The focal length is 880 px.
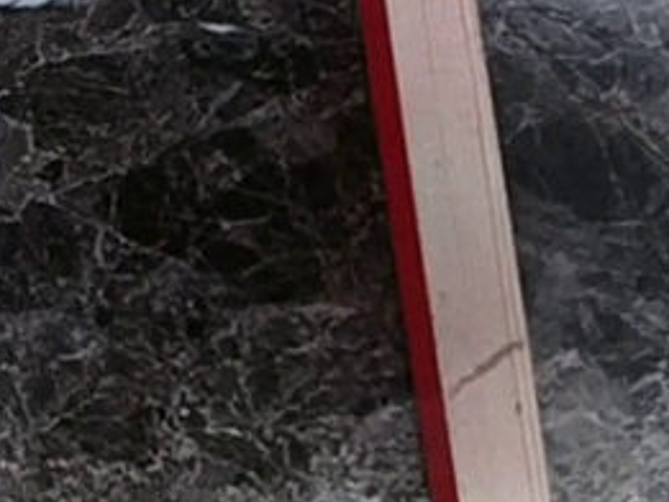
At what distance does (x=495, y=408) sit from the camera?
0.14 m

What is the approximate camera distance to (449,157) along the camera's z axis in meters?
0.14

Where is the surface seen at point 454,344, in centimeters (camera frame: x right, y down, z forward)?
(1.9, 1.5, 13.6)

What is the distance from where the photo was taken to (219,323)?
0.15 meters

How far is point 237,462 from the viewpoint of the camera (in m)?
0.15

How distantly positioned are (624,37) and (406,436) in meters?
0.09

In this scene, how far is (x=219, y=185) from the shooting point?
15.3 centimetres

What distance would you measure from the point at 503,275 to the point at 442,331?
13 mm

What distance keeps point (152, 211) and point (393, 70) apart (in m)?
0.05

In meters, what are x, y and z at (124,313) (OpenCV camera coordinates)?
(-0.037, 0.011, 0.151)

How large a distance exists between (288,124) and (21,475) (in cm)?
7.9

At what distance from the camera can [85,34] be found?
0.15 meters

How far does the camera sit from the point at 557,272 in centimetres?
16.2

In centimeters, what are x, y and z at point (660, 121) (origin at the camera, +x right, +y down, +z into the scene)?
(6.4, -2.5, 16.5)

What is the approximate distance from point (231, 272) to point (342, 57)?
0.04 m

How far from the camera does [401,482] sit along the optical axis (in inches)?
6.22

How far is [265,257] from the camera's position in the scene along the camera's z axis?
154 mm

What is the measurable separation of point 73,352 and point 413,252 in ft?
0.20
